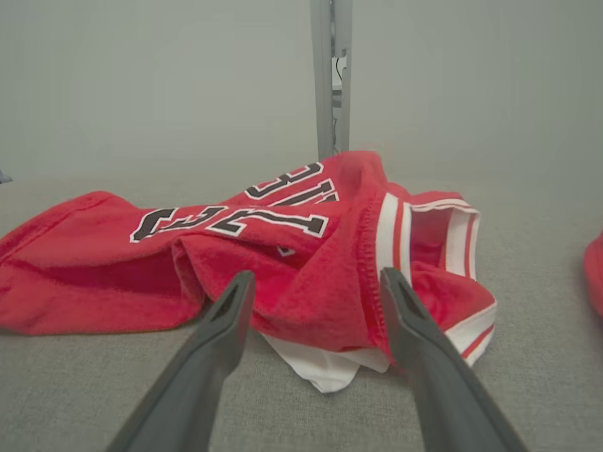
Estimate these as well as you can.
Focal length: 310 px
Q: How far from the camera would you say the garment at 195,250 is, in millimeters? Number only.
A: 172
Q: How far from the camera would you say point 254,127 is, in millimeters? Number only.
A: 727
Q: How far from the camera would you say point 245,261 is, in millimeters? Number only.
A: 175
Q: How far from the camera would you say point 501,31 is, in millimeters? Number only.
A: 541
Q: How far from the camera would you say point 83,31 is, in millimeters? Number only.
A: 681
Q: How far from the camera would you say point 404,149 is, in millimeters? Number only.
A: 689
